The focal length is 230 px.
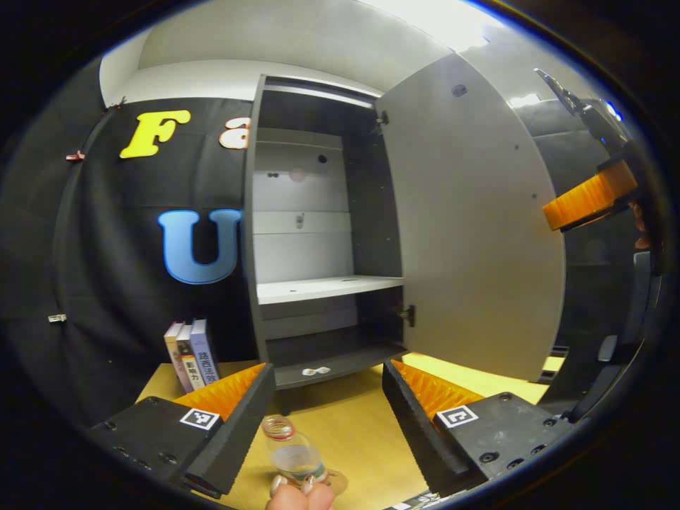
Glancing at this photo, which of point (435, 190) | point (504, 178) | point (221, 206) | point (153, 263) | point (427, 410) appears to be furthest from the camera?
point (221, 206)

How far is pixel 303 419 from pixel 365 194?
0.732 m

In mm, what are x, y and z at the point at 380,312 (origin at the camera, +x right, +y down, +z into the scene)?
(118, 188, 635)

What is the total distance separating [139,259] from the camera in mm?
566

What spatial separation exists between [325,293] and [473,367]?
35.2cm

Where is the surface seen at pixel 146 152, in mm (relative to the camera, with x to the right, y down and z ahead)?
(-763, -480, 569)

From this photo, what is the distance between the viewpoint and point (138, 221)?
567mm

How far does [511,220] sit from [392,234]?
12.93 inches

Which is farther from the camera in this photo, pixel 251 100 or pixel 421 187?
pixel 251 100

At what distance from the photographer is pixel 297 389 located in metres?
0.525

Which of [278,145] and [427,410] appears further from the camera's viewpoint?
[278,145]

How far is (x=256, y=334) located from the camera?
361mm

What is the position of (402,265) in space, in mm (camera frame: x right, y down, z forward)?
(156, 29, 549)

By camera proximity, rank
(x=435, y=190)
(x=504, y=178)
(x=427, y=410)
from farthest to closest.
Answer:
(x=435, y=190), (x=504, y=178), (x=427, y=410)

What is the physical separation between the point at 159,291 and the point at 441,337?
2.872ft

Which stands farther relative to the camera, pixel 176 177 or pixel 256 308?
pixel 176 177

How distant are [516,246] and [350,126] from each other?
70.8cm

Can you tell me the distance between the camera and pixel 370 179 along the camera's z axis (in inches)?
25.98

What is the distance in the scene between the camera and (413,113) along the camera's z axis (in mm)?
438

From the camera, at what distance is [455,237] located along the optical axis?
40.4cm

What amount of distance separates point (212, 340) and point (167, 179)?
721 millimetres

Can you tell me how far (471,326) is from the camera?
367 millimetres

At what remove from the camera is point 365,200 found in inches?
27.52
